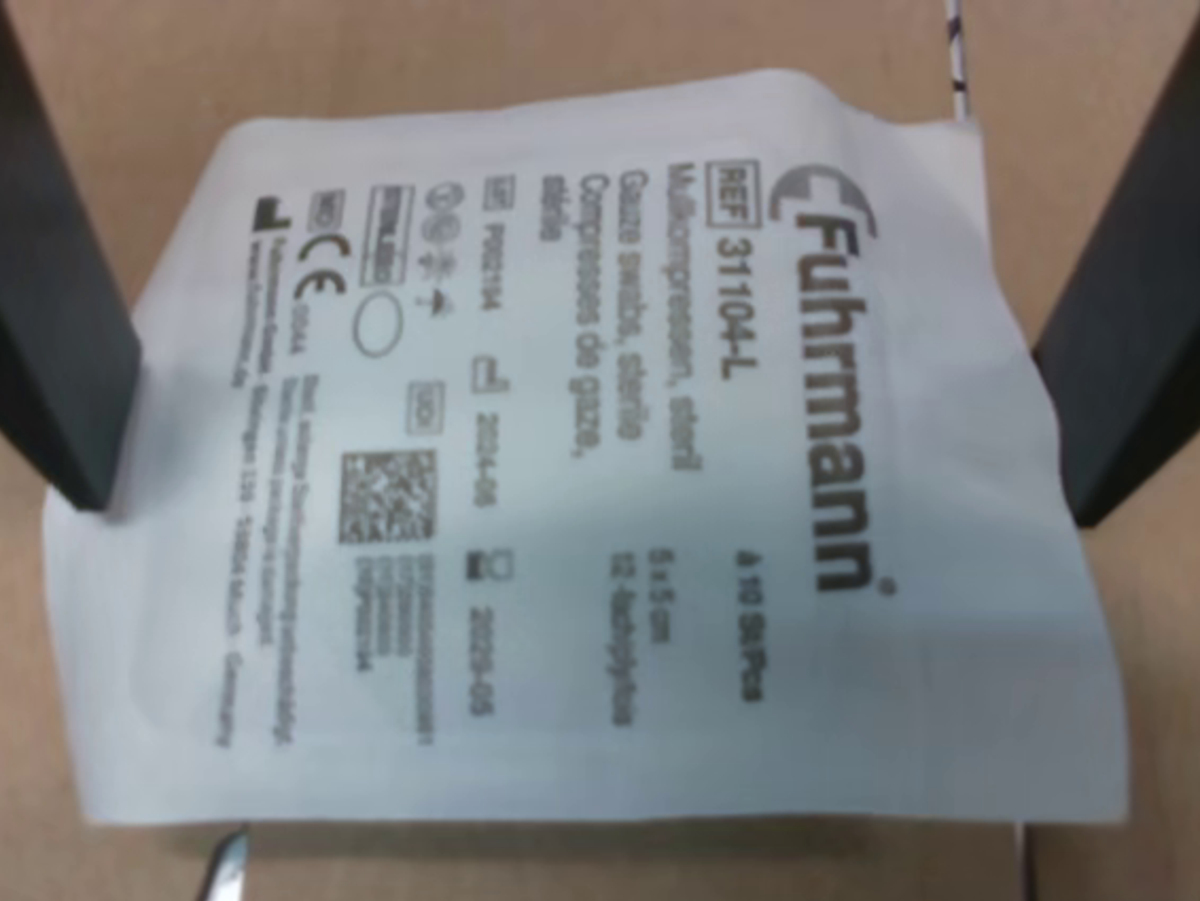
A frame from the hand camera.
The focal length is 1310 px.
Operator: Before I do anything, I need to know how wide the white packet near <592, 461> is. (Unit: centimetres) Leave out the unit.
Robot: 8.1
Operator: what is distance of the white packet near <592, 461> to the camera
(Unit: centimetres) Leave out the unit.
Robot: 11.1
